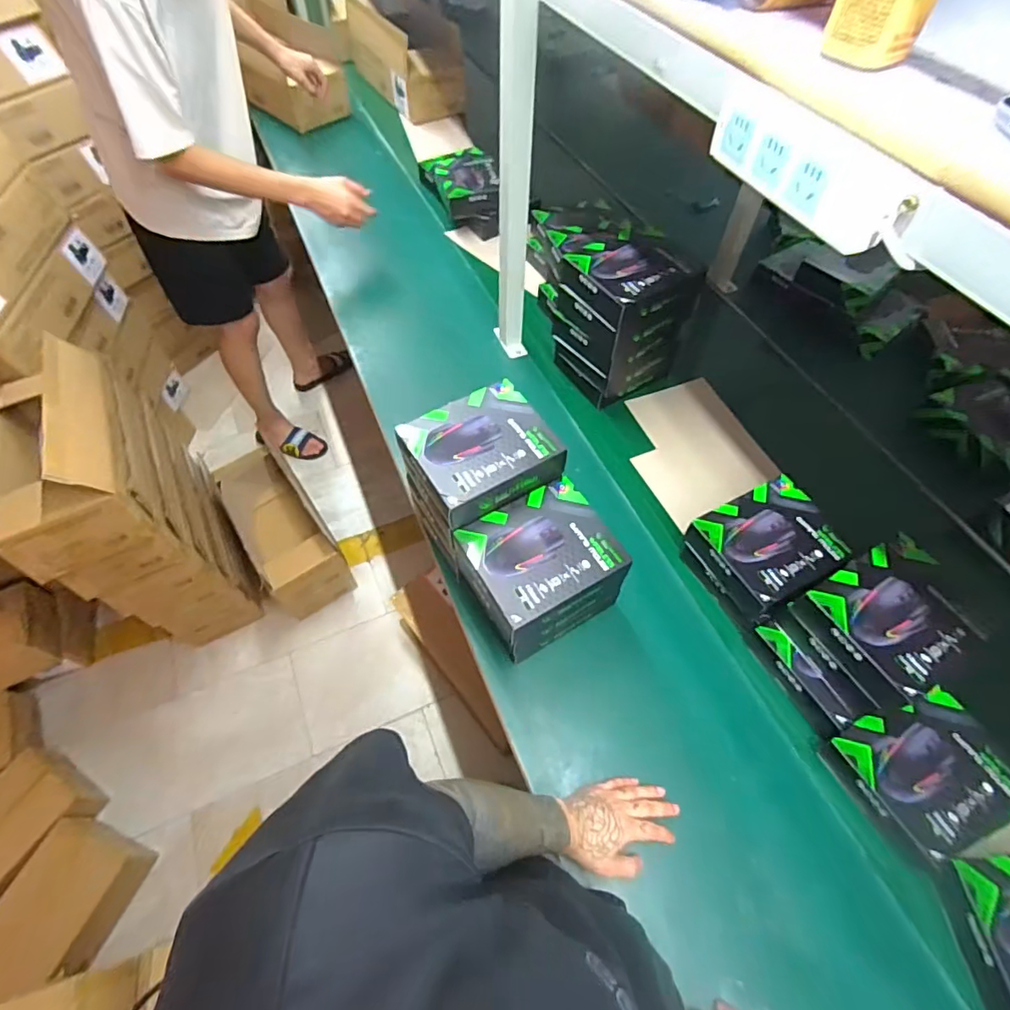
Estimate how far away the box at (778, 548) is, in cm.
78.3
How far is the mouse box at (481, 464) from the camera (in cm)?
72.9
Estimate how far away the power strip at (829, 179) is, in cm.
40.4
